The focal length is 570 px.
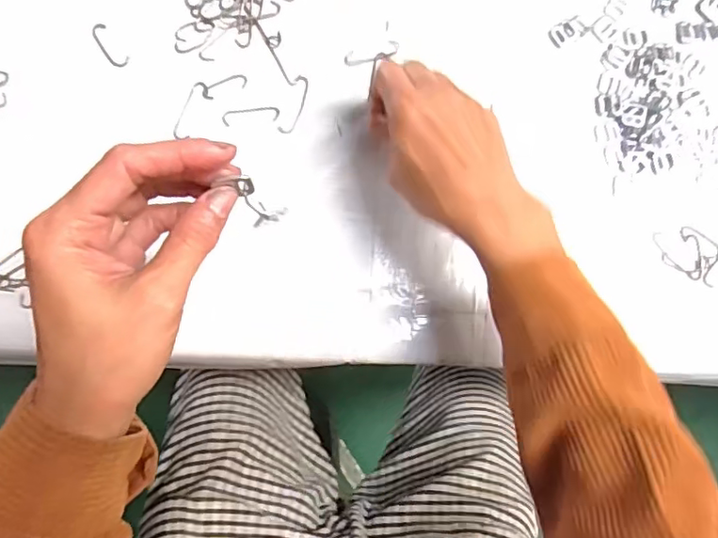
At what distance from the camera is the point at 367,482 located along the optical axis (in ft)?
1.81

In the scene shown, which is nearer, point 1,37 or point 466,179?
point 466,179

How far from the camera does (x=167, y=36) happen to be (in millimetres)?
406

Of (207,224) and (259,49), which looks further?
(259,49)

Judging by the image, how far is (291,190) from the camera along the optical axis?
39.7cm

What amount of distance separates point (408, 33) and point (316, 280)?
19.4 centimetres

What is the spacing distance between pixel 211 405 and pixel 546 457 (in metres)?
0.30

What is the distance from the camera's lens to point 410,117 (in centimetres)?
32.5

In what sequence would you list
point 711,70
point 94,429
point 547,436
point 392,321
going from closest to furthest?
1. point 94,429
2. point 547,436
3. point 392,321
4. point 711,70

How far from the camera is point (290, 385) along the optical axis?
57.1 cm

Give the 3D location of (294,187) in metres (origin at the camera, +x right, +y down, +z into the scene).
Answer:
(-0.045, -0.056, 0.398)

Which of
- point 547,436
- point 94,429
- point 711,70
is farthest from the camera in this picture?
point 711,70

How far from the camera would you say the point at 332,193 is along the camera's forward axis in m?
0.40

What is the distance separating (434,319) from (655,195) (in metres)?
0.19

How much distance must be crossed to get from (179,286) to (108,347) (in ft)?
0.11

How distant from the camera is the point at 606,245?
42.4 centimetres

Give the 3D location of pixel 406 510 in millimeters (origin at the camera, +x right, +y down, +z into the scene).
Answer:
(42, 211, 502)

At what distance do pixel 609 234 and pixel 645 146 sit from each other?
71 mm

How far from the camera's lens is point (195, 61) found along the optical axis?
0.41 metres

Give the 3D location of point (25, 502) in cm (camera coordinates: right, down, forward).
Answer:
(-12.8, 9.0, 22.0)

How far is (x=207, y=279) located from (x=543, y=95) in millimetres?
280

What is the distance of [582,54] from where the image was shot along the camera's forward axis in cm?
43.3

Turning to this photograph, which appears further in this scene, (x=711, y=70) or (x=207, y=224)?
(x=711, y=70)
